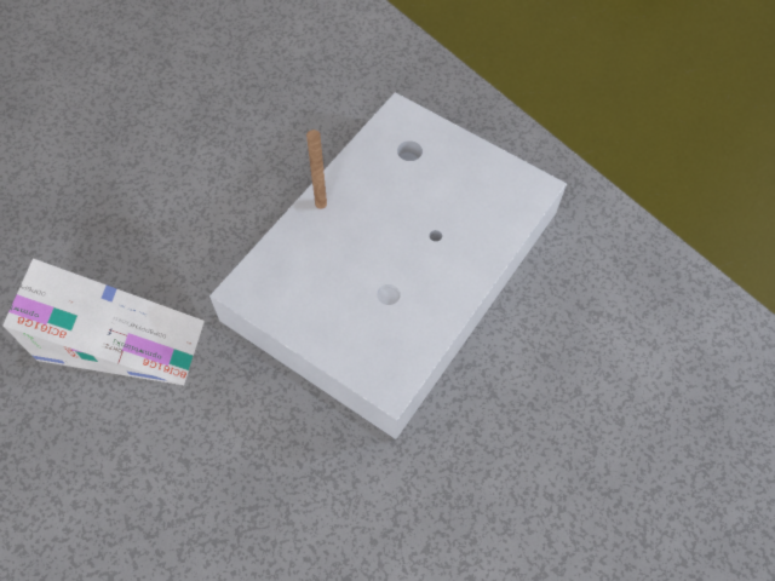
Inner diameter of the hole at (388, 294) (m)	0.014
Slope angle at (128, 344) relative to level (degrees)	28
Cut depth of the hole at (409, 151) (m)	0.012
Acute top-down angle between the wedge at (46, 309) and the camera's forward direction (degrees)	82
